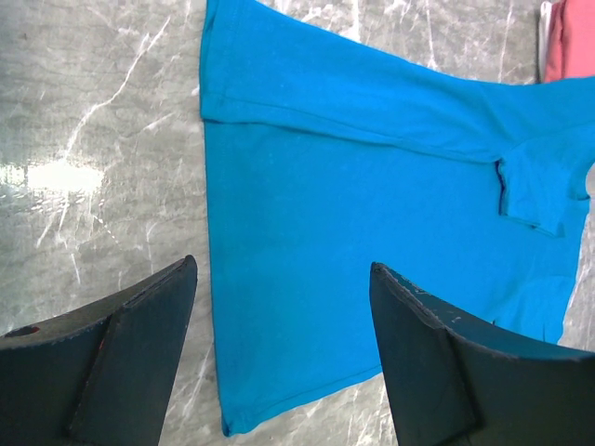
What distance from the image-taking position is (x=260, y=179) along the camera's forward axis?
30.3cm

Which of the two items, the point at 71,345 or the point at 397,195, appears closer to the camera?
the point at 71,345

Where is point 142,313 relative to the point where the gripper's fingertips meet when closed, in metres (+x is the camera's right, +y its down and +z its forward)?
(-0.036, 0.006, -0.050)

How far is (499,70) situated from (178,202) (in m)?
0.455

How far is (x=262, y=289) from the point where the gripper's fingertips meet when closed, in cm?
16.1

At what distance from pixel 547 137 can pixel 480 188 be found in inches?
5.51

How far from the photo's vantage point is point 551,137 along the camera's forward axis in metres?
0.492

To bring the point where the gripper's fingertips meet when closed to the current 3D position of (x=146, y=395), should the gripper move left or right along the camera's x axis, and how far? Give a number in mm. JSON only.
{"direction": "left", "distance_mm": 37}

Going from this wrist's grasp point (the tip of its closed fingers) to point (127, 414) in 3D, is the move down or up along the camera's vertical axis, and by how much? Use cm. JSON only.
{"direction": "down", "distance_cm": 3.1}

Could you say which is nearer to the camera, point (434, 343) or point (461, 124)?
point (434, 343)

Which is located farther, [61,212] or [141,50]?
[141,50]

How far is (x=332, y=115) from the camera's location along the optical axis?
330mm

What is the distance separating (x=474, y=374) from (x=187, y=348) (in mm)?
251

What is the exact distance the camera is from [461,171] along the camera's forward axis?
1.423 feet

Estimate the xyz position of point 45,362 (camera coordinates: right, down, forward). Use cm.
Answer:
(-4.3, 2.4, 6.2)

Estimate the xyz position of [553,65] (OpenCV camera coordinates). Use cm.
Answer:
(35.6, -22.1, 49.8)

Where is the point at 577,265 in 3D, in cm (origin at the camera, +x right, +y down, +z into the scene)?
(45.8, 6.5, 58.5)

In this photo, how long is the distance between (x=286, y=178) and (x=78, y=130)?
0.158 meters

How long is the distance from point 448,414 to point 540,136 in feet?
1.769

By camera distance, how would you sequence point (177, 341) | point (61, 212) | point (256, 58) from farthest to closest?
point (256, 58)
point (61, 212)
point (177, 341)

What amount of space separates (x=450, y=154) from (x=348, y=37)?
176mm

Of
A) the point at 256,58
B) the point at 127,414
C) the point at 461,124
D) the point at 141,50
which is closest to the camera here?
the point at 127,414

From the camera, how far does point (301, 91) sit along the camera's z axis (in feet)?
1.041

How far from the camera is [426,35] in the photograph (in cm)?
40.7

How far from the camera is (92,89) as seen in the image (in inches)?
9.56

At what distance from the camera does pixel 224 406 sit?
287 millimetres

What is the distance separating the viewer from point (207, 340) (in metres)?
0.283
